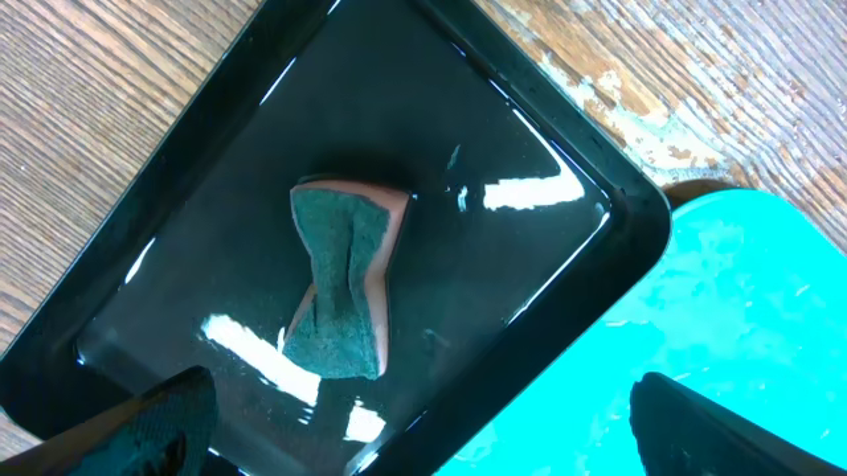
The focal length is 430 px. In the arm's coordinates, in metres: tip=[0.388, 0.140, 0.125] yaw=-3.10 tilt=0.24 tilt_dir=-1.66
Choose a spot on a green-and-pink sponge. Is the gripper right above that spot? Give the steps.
Green-and-pink sponge: pixel (340, 279)
Going straight down, the gripper lands at: (415, 249)
Gap right in the image ~ -0.034 m
Gap up in the image ~ -0.009 m
Image right, in the arm's axes = (cos(yaw), sin(yaw)) = (cos(-3.10), sin(-3.10)) = (-0.999, -0.042)
Image up, in the arm's axes = (-sin(yaw), cos(yaw)) = (0.042, -0.999)
Move = gap right * image right + gap up * image up = -0.034 * (-0.999, -0.042) + (-0.009) * (0.042, -0.999) = (0.034, 0.010) m
Goal = tip + move = (0.388, 0.140) + (0.034, 0.010) = (0.422, 0.150) m
Length of the move = sqrt(0.034**2 + 0.010**2) = 0.035 m
Lined up (within 0.02 m)? 0.035 >= 0.02, so no
